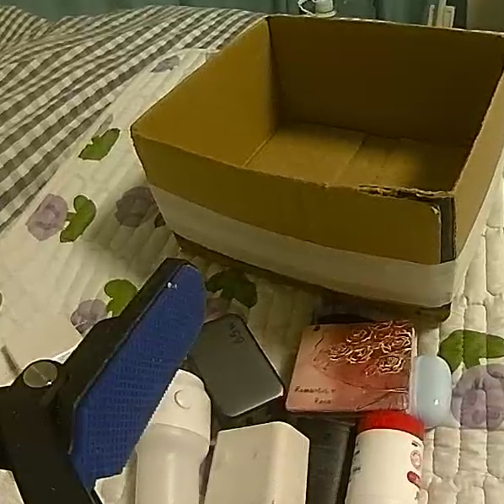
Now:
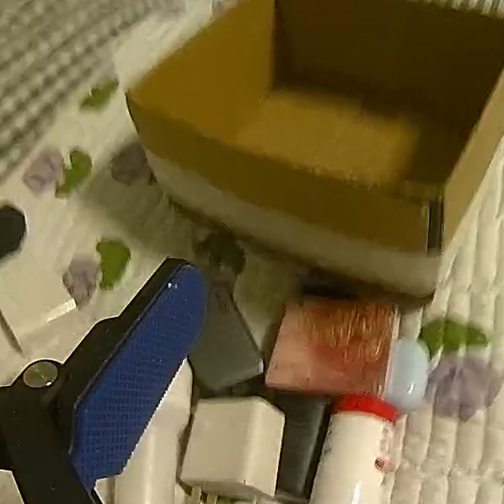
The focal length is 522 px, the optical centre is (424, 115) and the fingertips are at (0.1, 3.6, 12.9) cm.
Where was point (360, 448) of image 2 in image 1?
[390, 464]
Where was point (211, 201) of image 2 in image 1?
[219, 232]
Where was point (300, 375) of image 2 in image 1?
[321, 398]
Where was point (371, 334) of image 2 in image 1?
[390, 350]
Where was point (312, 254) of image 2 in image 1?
[324, 278]
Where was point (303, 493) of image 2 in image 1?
out of view
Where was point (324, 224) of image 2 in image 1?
[333, 245]
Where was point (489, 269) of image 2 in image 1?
[501, 282]
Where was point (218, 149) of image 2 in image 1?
[225, 174]
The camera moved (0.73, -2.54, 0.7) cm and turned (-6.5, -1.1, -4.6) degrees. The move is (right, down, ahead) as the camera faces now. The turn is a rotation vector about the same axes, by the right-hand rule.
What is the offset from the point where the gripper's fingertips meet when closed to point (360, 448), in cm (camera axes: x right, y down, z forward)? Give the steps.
In image 1: (390, 464)
Lens distortion: large, but it has little effect on this depth
With the camera's turn undone = (390, 464) rotated by (6.5, 1.1, 4.6) degrees = (378, 381)
Shift in y = 381 - 448 = -67 px
Pixels from centre = 381 - 115 = 266 px
Depth = (focal length · move down - pixels from centre · move ahead) / shift = (522 · (-2.54) - 266 · 0.7) / (-67) = (-1325.88 - 186.2) / (-67) = -1512.08 / (-67) = 22.6 cm
Right of the camera ≈ -3.3 cm
Down from the camera ≈ 17.1 cm
From the fingertips = (right, down, depth) - fingertips = (-3.3, 17.1, 22.6) - (0.1, 3.6, 12.9) = (-3.4, 13.5, 9.7) cm
Would closing now pinch that exact spot? no
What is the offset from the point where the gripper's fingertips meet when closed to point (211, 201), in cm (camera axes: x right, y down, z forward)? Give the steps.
In image 1: (219, 232)
Lens distortion: large, but it has little effect on this depth
With the camera's turn undone = (219, 232) rotated by (6.5, 1.1, 4.6) degrees = (228, 155)
Shift in y = 155 - 201 = -46 px
Pixels from centre = 155 - 115 = 40 px
Depth = (focal length · move down - pixels from centre · move ahead) / shift = (522 · (-2.54) - 40 · 0.7) / (-46) = (-1325.88 - 28) / (-46) = -1353.88 / (-46) = 29.4 cm
Right of the camera ≈ -12.9 cm
Down from the camera ≈ 5.2 cm
From the fingertips = (right, down, depth) - fingertips = (-12.9, 5.2, 29.4) - (0.1, 3.6, 12.9) = (-13.0, 1.6, 16.5) cm
Would closing now pinch that exact spot? no
